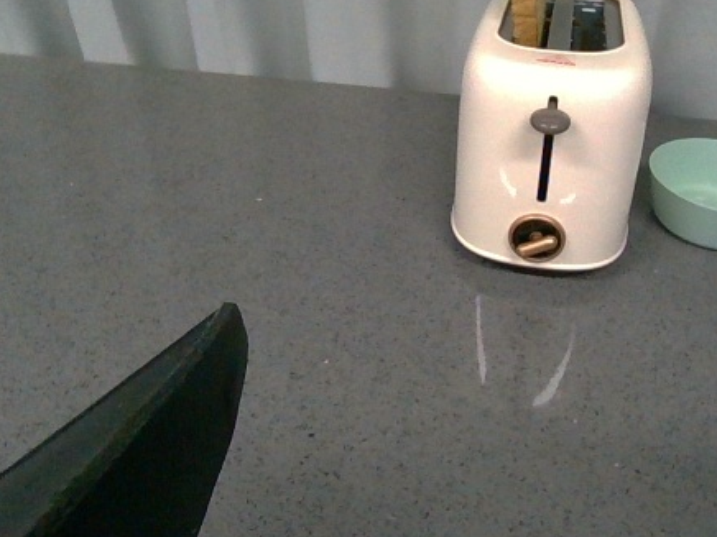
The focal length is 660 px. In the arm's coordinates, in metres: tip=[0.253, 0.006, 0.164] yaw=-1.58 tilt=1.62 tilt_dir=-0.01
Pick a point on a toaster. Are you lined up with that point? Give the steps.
Toaster: pixel (551, 114)
Where the gripper would land, going straight down: below the image
Gap right in the image ≈ 0.058 m
Gap up in the image ≈ 0.288 m
Image right, in the arm's axes = (cos(yaw), sin(yaw)) = (cos(-1.58), sin(-1.58)) = (-0.009, -1.000)
Image up, in the arm's axes = (-sin(yaw), cos(yaw)) = (1.000, -0.009)
Move = gap right · image right + gap up · image up = 0.058 · (-0.009, -1.000) + 0.288 · (1.000, -0.009) = (0.287, -0.061) m
Goal = tip + move = (0.253, 0.006) + (0.287, -0.061) = (0.540, -0.055) m
Length of the move = √(0.287² + (-0.061)²) = 0.293 m
Lined up (within 0.02 m)? 0.293 ≥ 0.02, so no
